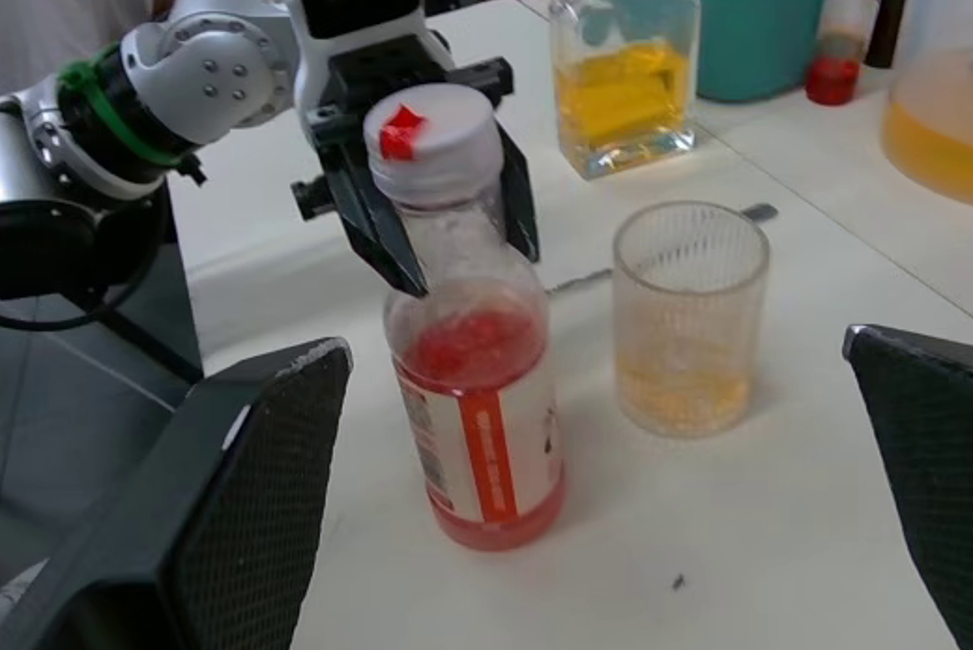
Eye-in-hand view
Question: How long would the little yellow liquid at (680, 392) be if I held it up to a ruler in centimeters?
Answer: 6.3 centimetres

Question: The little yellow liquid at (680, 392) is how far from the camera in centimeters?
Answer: 34.2 centimetres

